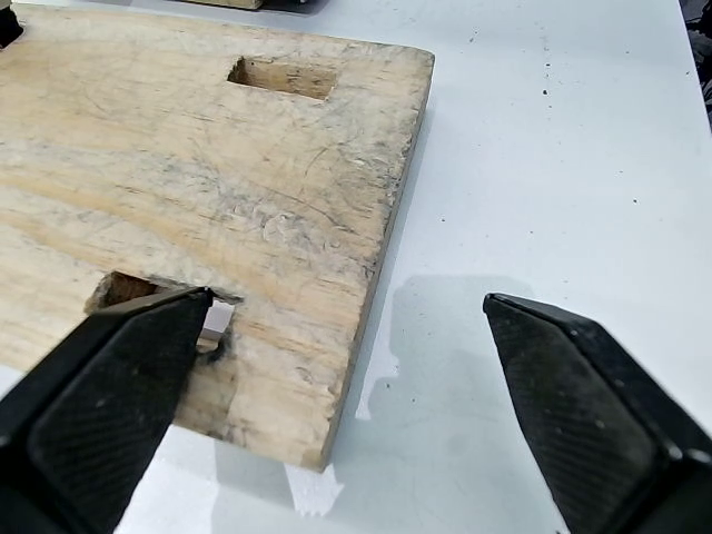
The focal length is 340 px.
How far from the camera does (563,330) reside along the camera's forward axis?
0.098 m

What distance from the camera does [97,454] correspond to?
128mm

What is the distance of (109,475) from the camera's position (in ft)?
0.436

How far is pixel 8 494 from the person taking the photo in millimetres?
103

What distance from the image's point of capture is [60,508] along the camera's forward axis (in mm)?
117

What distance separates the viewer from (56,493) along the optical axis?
114 mm
